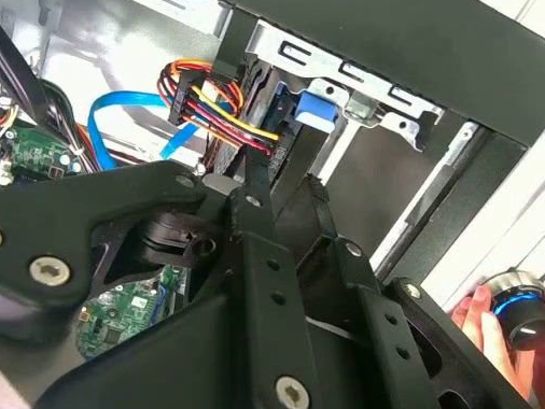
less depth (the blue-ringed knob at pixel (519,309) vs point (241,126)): point (241,126)
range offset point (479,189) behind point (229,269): 9.3 centimeters
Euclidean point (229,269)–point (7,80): 16.6 centimeters
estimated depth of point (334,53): 15.8 centimeters
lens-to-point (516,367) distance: 44.3 centimeters
